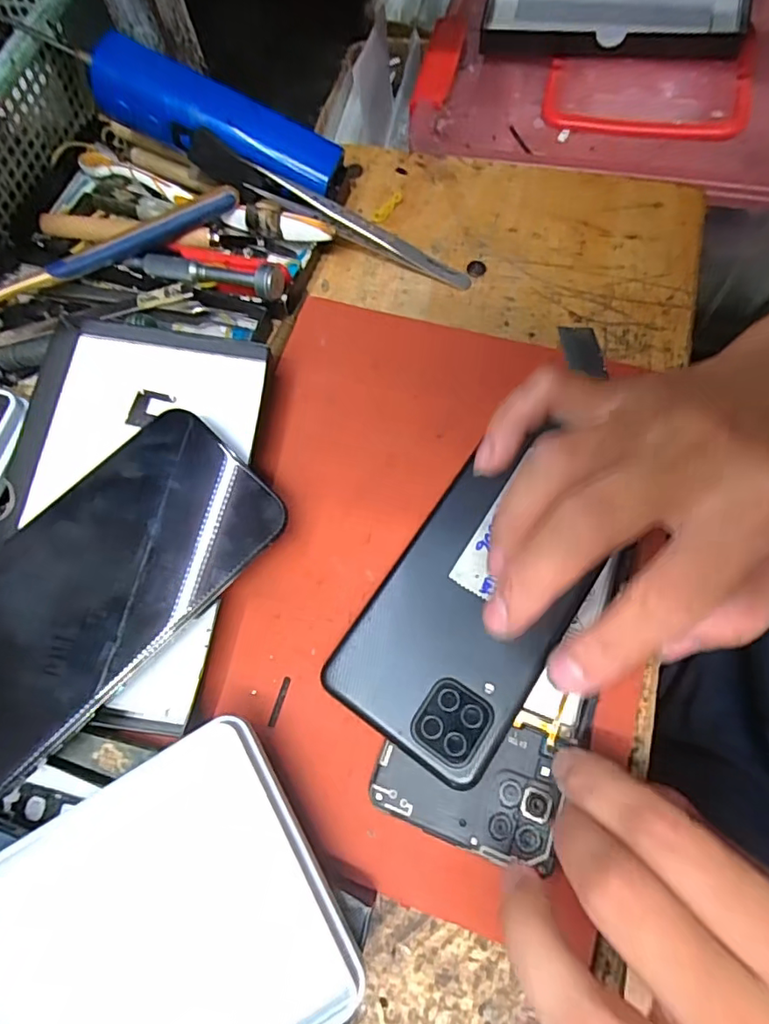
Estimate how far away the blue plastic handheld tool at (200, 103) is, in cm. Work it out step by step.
Edge pixels: (88, 65), (331, 186)
Actual size across the view: about 14.4 cm
Size in pixels = sqrt((331 - 88)^2 + (186 - 65)^2) = 271 px
Focal length: about 550 px
Depth = focal length * actual size / size in pixels = 550 * 14.4 / 271 = 29.2 cm
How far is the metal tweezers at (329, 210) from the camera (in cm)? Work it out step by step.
Edge pixels: (190, 137), (468, 289)
Actual size across the view: about 17.2 cm
Size in pixels = sqrt((468 - 190)^2 + (289 - 137)^2) = 317 px
Depth = focal length * actual size / size in pixels = 550 * 17.2 / 317 = 29.8 cm
